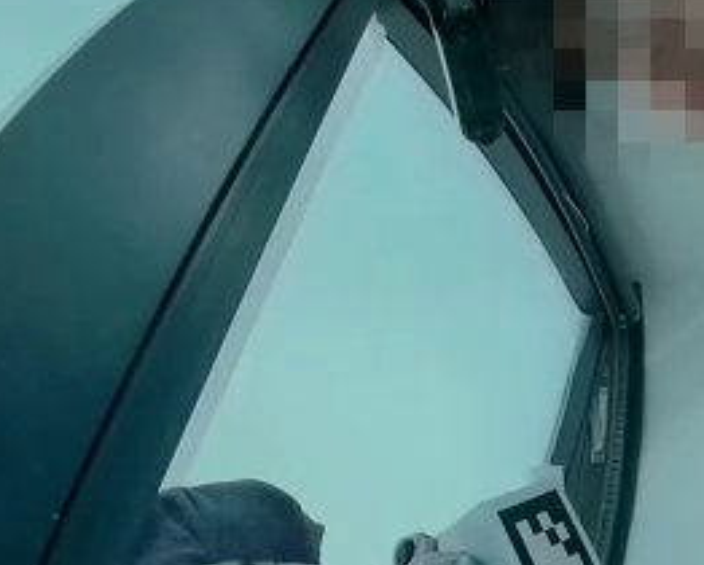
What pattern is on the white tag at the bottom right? black and white squares
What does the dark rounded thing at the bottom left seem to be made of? fabric
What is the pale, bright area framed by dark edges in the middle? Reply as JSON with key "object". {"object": "window"}
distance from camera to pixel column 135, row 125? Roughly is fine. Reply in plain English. That's 134 mm.
